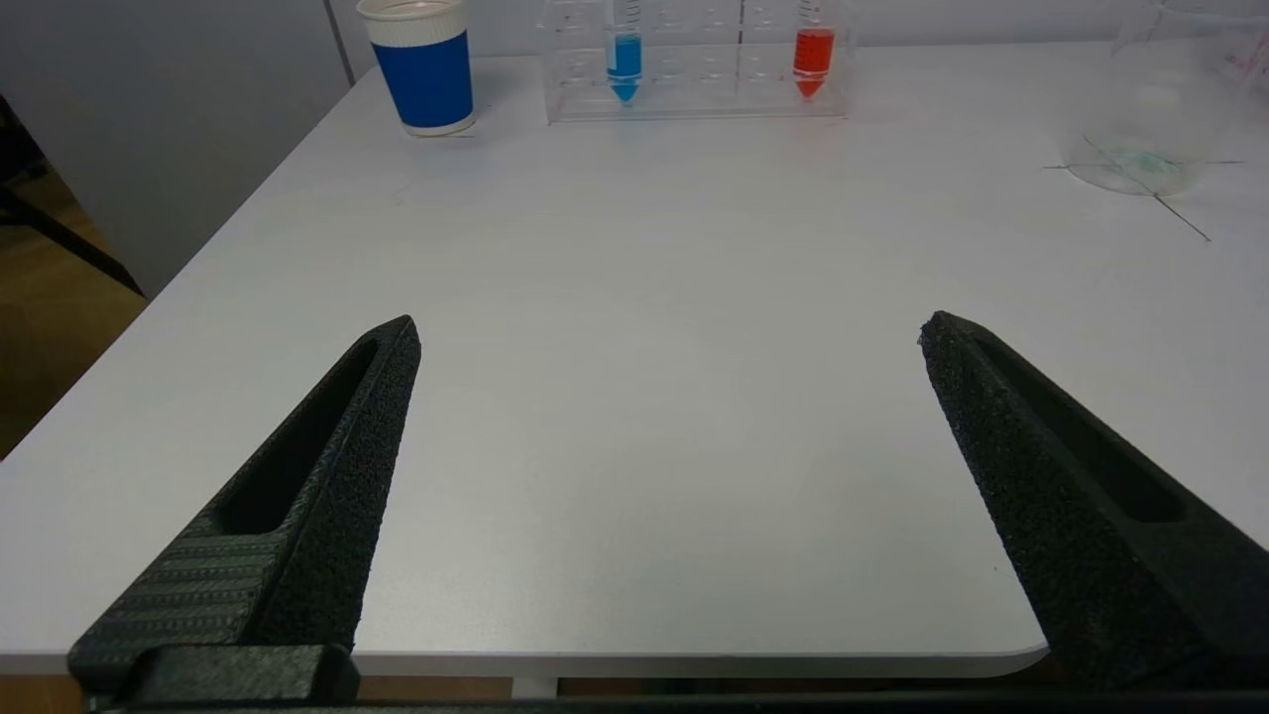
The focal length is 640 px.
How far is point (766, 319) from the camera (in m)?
0.32
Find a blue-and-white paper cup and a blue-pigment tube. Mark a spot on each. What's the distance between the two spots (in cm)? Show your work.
Blue-and-white paper cup: at (433, 97), depth ≈ 48.2 cm
Blue-pigment tube: at (619, 75), depth ≈ 49.6 cm
Difference across the image ≈ 14.2 cm
Depth difference = 49.6 - 48.2 = 1.4 cm
Straight-line distance = √(difference across the image² + depth difference²) = √(14.2² + 1.4²) = 14.3 cm
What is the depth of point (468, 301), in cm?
34.4
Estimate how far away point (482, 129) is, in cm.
50.9
